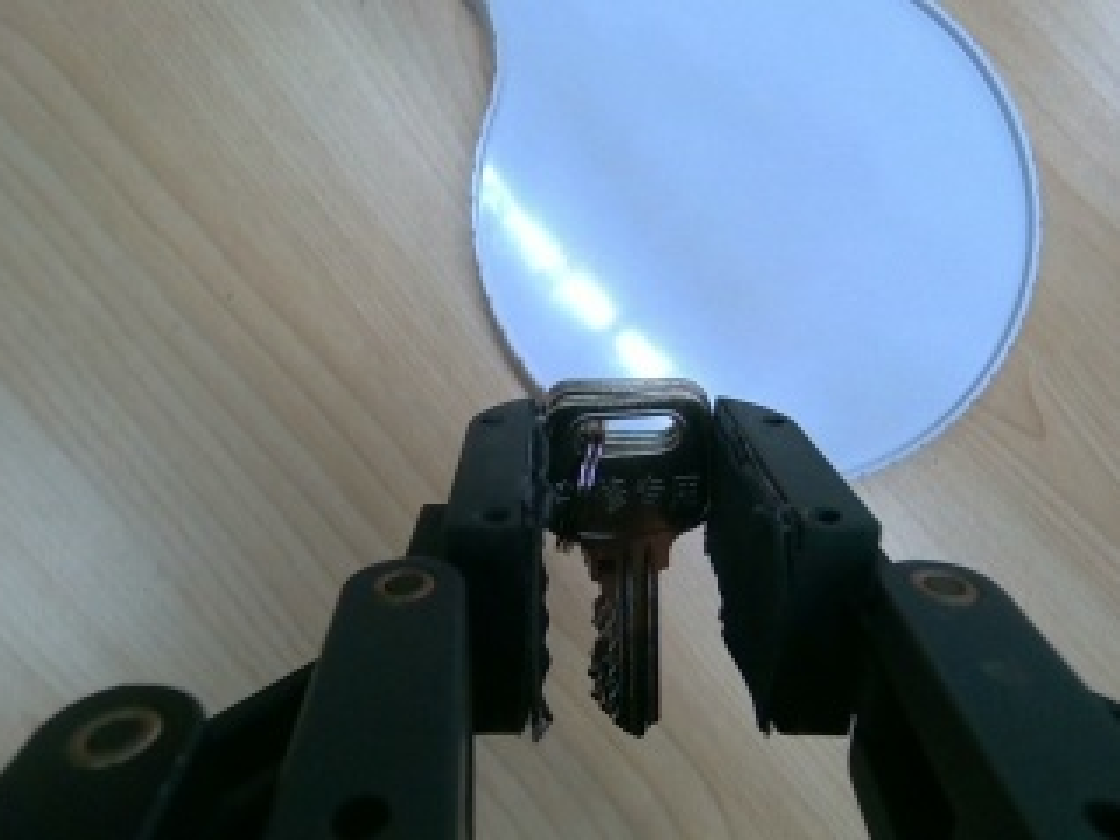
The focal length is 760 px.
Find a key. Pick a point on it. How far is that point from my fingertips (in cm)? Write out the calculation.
Where the fingertips would meet: pixel (622, 463), depth ≈ 11.2 cm
Key: pixel (628, 425), depth ≈ 10.3 cm
Ahead = object depth - fingertip depth = 10.3 - 11.2 = -0.9 cm
Right of the fingertips ≈ 0.0 cm
Down from the fingertips ≈ -0.6 cm
Straight-line distance = sqrt(ahead^2 + right^2 + down^2) = sqrt((-0.9)^2 + 0.0^2 + (-0.6)^2) = 1.1 cm
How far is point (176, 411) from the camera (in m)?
0.227
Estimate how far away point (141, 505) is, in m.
0.225
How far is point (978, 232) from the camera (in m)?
0.226
